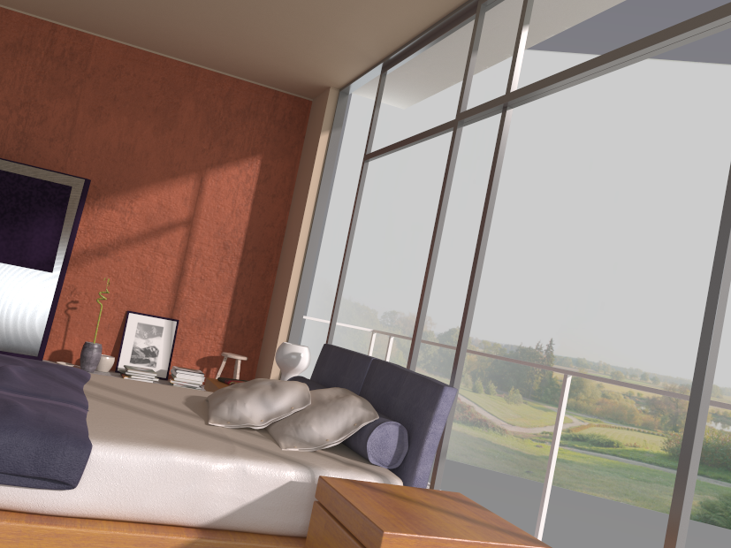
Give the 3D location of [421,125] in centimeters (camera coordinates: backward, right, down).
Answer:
(-2487, 177, -472)

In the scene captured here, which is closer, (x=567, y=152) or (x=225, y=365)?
(x=225, y=365)

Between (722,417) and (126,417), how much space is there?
69.0 feet

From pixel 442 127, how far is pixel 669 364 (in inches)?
742

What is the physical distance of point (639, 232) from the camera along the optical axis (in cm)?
2228

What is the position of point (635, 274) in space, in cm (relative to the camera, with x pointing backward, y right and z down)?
(-2217, 769, 1)

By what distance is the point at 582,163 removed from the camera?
23062 millimetres

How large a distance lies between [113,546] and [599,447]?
69.3ft

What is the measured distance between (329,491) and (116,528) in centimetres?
70

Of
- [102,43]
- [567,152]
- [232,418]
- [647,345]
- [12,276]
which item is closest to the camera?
[232,418]

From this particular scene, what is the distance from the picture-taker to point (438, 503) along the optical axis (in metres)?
2.66

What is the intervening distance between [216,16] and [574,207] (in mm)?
18531

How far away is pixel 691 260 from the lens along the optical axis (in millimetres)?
21733

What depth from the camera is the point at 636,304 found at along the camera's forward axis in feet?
72.3

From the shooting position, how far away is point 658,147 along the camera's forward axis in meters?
22.4

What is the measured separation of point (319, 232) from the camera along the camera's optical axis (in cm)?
706

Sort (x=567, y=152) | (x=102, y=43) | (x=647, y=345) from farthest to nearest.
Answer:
(x=567, y=152)
(x=647, y=345)
(x=102, y=43)

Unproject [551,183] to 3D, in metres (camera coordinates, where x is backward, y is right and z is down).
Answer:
(-23.29, 5.54, -2.70)

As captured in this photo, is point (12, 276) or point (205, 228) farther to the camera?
point (205, 228)

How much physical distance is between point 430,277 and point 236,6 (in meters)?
2.59

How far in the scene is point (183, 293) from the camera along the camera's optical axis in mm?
7253

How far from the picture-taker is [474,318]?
77.2 ft

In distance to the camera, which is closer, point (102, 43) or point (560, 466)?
point (102, 43)
